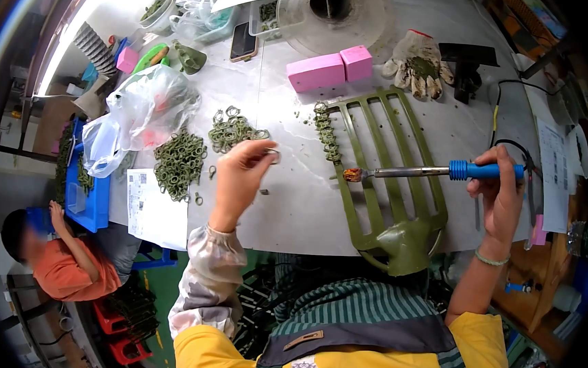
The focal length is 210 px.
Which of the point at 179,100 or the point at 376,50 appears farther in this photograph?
the point at 179,100

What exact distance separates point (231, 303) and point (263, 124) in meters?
0.36

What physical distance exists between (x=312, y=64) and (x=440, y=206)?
34.4 centimetres

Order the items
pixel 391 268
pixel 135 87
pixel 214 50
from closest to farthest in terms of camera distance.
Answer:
1. pixel 391 268
2. pixel 135 87
3. pixel 214 50

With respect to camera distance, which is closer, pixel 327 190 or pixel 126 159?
pixel 327 190

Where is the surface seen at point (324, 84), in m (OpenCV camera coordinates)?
(0.063, -0.208, 0.401)

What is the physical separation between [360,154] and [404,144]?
0.09 meters

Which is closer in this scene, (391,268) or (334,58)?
(391,268)

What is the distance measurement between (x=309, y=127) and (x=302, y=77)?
0.336 ft

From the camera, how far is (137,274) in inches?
57.09

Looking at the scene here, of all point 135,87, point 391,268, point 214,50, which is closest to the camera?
point 391,268

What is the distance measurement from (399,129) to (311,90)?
19.6 cm

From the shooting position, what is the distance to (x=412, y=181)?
12.67 inches

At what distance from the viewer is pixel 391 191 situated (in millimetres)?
322

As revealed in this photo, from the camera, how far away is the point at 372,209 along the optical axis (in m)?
0.33

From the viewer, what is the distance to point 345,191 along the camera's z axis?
351 mm

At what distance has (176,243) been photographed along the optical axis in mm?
450

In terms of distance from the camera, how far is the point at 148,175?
0.51 m

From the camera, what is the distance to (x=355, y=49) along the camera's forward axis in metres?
0.33

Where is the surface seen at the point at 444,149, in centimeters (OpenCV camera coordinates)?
(29.2, -6.7, 32.9)

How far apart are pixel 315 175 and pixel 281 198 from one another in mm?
78

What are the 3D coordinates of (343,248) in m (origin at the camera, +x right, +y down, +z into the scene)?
(0.096, 0.123, 0.382)

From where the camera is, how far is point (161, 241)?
0.46 metres
